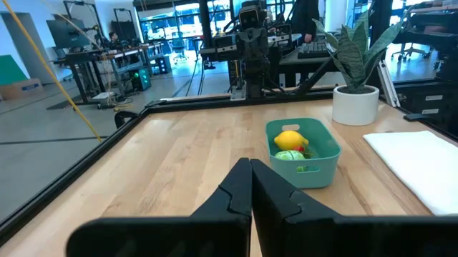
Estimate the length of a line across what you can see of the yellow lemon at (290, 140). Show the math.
Actual span ≈ 5.8 cm
Edge pixels: (274, 140), (307, 140)
Apparent span = 307 - 274 = 33 px
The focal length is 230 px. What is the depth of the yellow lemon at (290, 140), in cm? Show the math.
Distance = focal length × actual span / apparent span = 230 × 5.8 / 33 = 40.4 cm
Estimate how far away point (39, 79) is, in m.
5.409
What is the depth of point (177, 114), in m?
0.749
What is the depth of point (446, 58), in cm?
69.7
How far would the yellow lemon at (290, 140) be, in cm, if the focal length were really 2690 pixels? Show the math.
Distance = focal length × actual span / apparent span = 2690 × 5.8 / 33 = 472.8 cm
